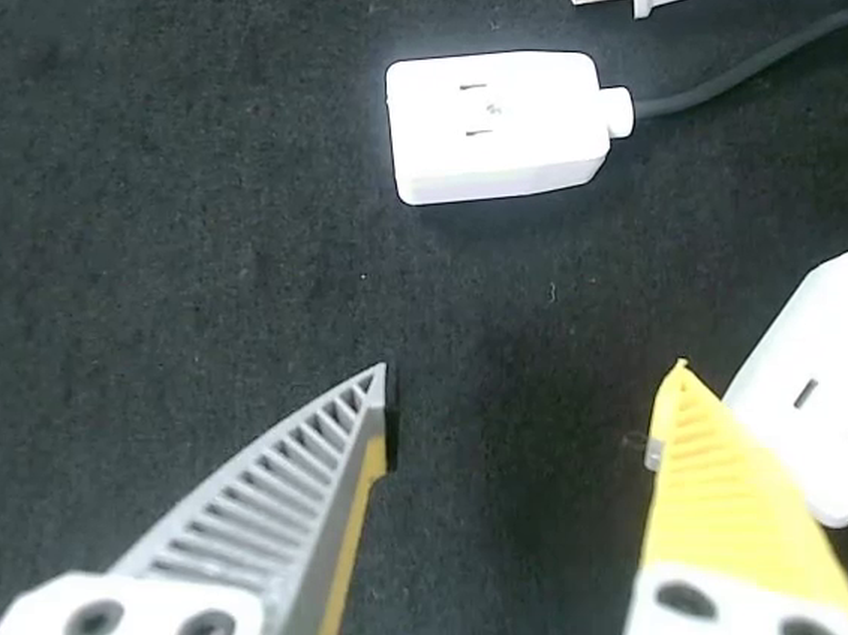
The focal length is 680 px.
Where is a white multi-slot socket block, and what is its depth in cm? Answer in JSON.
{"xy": [842, 385], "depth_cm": 13.0}
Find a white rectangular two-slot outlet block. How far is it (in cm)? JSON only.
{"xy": [490, 126], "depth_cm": 15.3}
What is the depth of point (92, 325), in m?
0.179
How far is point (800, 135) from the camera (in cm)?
16.4
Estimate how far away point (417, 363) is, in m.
0.164
